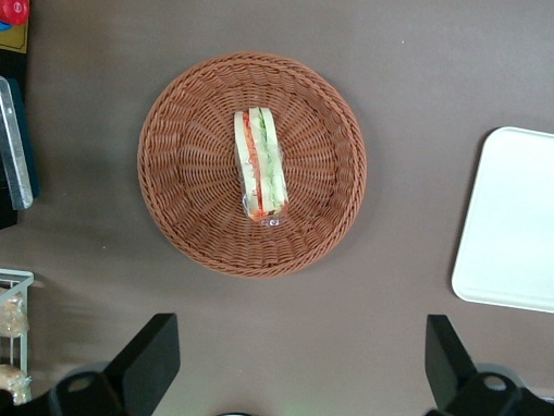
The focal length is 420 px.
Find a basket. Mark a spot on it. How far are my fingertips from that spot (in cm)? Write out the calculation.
Where the fingertips would meet: pixel (305, 320), depth ~ 16.3 cm
Basket: pixel (187, 202), depth ~ 58.7 cm
Forward = object depth - fingertip depth = 58.7 - 16.3 = 42.4 cm
Right of the fingertips ~ -19.6 cm
Down from the fingertips ~ -2.9 cm
Total distance = sqrt(forward**2 + right**2 + down**2) = sqrt(42.4**2 + (-19.6)**2 + (-2.9)**2) = 46.8 cm
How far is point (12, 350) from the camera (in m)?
0.63
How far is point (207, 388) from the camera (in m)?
0.66
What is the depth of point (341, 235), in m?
0.56
